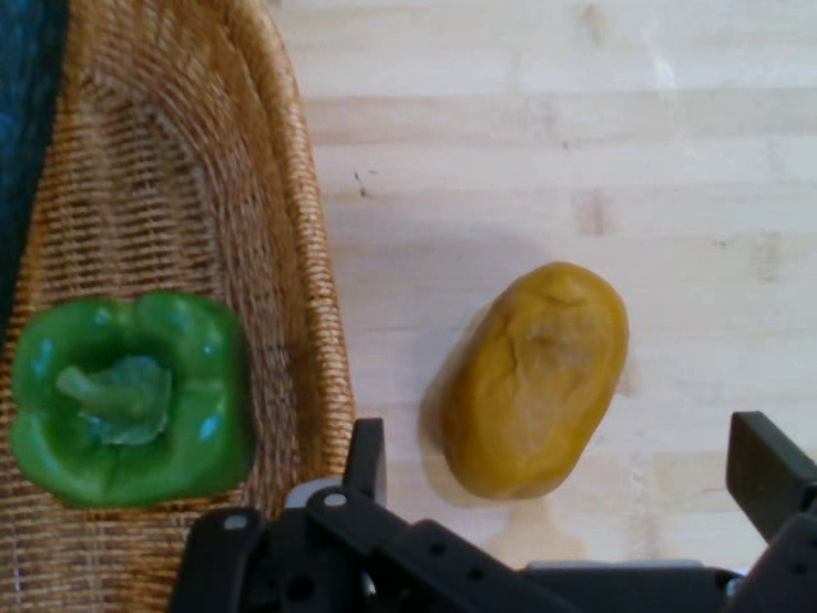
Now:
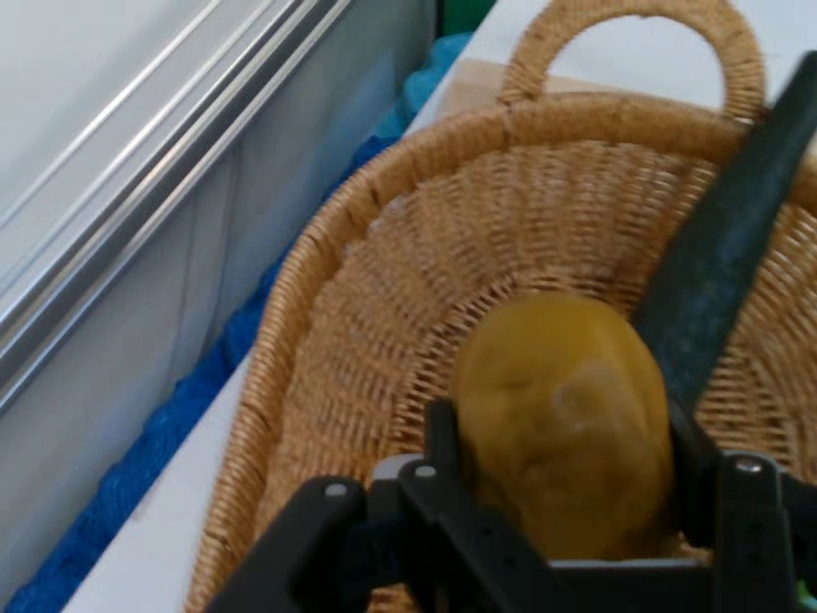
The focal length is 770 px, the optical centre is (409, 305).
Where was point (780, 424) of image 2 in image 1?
[189, 172]
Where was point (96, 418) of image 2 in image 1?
out of view
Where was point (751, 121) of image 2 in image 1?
out of view
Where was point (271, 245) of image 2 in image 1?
out of view
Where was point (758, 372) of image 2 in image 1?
[164, 126]
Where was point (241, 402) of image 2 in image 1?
out of view
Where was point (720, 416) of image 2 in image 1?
[131, 181]
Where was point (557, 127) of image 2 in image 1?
out of view
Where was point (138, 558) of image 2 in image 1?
out of view
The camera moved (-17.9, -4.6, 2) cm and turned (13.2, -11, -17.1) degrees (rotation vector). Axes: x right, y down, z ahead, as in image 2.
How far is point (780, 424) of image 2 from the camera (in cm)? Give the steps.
Same point in image 1: (189, 172)
Lens distortion: small
Without the rotation = (189, 172) rotated by (-13.2, 11, 17.1) degrees = (364, 316)
Shift in x = 364 - 780 = -416 px
Pixels from centre = 364 - 409 = -45 px
Depth = (focal length × move right - pixels from centre × move ahead) / shift = (770 × (-17.9) - (-45) × 2) / (-416) = (-13783 - (-90)) / (-416) = -13693 / (-416) = 32.9 cm
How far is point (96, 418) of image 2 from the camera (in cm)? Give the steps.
Same point in image 1: out of view, so can't triangulate
Estimated depth ≈ 48.7 cm
